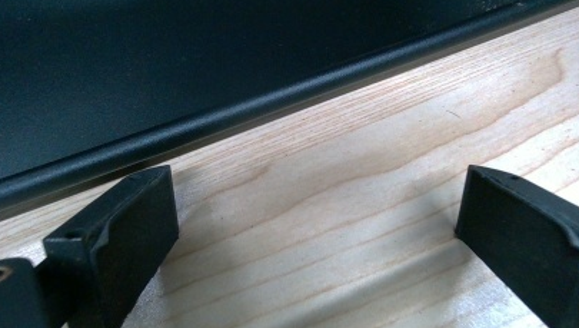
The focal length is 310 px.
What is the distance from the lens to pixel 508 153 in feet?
0.44

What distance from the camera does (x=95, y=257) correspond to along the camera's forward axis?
6.0 centimetres

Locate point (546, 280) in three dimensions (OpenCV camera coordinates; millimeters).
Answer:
(55, 25, 67)

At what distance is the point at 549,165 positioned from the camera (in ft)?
0.43

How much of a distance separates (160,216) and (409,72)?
13.0 centimetres

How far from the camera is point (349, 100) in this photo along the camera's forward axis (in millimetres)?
145

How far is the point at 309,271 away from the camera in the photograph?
116 millimetres

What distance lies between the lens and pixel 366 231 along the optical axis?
0.12 meters

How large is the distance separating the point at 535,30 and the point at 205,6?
0.581ft

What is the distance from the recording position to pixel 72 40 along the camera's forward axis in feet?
0.52

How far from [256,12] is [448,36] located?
0.10 metres

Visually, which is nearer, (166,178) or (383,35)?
(166,178)

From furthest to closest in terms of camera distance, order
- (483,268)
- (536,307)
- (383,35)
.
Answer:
(383,35) > (483,268) > (536,307)

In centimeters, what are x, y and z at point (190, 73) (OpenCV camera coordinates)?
(-4.8, -4.4, 14.9)

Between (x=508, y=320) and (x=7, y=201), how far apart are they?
18.7 centimetres

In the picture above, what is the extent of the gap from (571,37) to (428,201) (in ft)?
0.41

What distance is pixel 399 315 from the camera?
111 mm

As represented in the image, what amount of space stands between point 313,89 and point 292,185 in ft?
0.14

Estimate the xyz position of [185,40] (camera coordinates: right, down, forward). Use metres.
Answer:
(-0.054, -0.063, 0.158)

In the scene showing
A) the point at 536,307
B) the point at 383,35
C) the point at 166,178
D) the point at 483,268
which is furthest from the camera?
the point at 383,35

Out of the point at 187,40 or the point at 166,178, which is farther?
the point at 187,40

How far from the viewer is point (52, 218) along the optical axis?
120 mm
